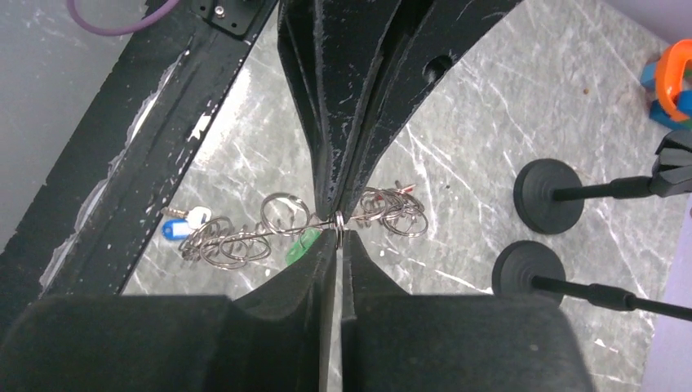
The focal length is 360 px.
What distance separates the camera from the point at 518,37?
527mm

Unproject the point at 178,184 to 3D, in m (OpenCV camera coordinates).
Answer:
(-0.200, -0.011, 0.405)

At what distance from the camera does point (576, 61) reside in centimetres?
54.7

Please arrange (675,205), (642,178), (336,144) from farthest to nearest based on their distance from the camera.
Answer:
(675,205) > (642,178) > (336,144)

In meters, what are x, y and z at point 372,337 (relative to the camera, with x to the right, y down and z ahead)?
(0.002, 0.013, 0.031)

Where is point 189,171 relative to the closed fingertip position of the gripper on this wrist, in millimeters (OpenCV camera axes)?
(-183, -46, 260)

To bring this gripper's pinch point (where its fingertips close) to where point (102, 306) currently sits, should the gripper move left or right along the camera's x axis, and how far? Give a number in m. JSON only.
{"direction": "left", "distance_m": 0.018}

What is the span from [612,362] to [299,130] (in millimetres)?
560

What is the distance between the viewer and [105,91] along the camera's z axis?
39.2 cm

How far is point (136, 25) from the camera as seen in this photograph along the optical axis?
40.0 centimetres

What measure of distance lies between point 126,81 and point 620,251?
71.3 centimetres

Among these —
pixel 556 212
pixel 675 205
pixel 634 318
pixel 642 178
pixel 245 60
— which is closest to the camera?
pixel 642 178

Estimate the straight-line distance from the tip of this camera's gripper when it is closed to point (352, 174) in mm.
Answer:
33

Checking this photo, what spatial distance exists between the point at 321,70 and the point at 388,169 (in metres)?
0.373

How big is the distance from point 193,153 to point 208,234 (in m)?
0.096

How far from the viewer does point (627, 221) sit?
0.543m

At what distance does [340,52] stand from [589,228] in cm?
57.1

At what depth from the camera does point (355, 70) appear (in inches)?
3.75

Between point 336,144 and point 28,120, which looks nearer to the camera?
point 336,144

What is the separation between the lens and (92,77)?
39.1 centimetres

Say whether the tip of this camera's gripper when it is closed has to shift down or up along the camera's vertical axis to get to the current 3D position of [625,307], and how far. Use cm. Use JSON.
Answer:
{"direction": "down", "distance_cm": 9.4}

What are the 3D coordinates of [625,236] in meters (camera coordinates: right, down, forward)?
(0.421, 0.065, 0.539)

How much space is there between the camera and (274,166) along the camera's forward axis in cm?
43.1

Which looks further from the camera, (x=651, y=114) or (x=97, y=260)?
(x=651, y=114)

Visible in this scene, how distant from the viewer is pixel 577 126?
53.7 cm

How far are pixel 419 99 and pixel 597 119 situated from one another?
22.68 inches

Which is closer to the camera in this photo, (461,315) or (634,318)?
(461,315)
